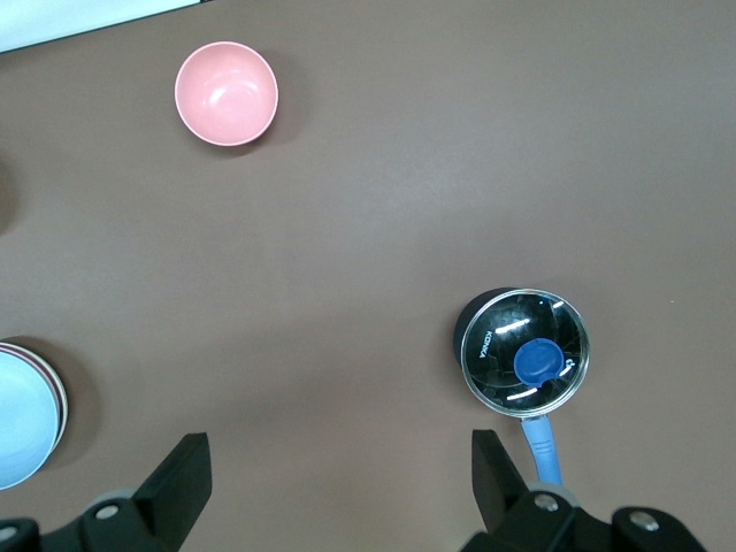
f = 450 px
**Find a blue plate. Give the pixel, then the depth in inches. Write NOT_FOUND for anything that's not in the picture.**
(18,419), 25 inches

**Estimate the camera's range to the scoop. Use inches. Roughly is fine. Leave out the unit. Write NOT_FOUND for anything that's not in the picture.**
NOT_FOUND

